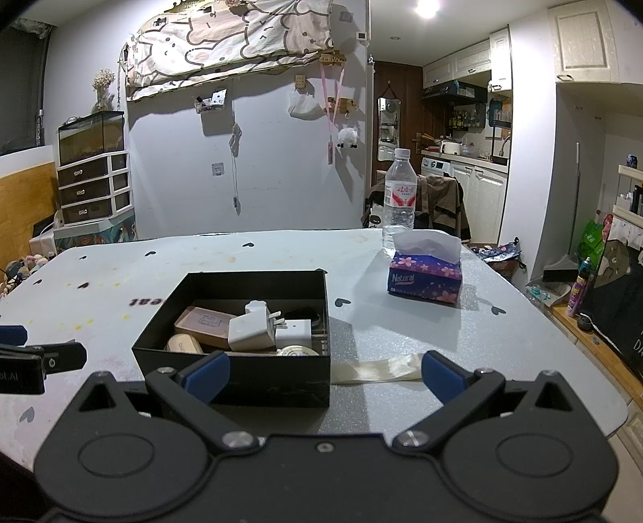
The range from the camera to the spot at pixel [283, 328] is 34.4 cm.
The camera depth at the spot at pixel [494, 462] is 4.3 cm.
The camera is separated from the spot at pixel [100, 105] by 87.1 cm.
Between the spot at pixel [193, 311] and the spot at pixel [160, 187], the distance is 113.4 cm.
In the depth comparison of the spot at pixel [211, 122] and the spot at pixel [193, 311], the closer one is the spot at pixel [193, 311].
